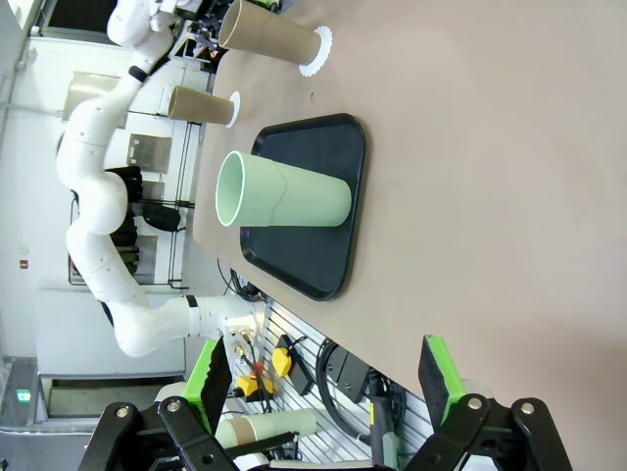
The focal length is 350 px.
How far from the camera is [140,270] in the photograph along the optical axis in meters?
4.023

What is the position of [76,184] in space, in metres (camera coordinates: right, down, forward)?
(-0.449, -0.115, 0.561)

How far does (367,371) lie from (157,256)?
405.1 cm

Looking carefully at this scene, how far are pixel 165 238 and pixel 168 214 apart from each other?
445mm

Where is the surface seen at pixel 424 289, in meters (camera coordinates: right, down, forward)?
(0.118, 0.047, 0.365)

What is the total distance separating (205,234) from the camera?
0.969 m

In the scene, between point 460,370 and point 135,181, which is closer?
point 460,370

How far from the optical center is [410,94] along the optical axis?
1.261 feet

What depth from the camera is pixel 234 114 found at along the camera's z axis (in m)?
0.840

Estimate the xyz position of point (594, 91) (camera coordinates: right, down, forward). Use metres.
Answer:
(0.235, -0.129, 0.210)

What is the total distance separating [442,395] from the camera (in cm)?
10.7

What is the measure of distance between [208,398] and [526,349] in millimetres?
275

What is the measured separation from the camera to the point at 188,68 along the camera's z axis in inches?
149.37

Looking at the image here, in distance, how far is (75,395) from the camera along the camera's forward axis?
4.297 meters

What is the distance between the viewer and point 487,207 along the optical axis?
0.306m

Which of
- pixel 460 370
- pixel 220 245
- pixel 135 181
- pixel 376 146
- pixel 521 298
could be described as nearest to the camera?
pixel 521 298

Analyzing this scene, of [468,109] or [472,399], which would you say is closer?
[472,399]

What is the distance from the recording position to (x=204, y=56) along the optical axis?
3.038 metres

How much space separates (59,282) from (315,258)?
4345 millimetres

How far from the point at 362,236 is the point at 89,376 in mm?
5072

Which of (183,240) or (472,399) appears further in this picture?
(183,240)

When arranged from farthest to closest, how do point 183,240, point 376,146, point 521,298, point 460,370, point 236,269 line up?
point 183,240 → point 236,269 → point 376,146 → point 460,370 → point 521,298

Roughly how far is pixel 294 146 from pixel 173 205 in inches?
153.03
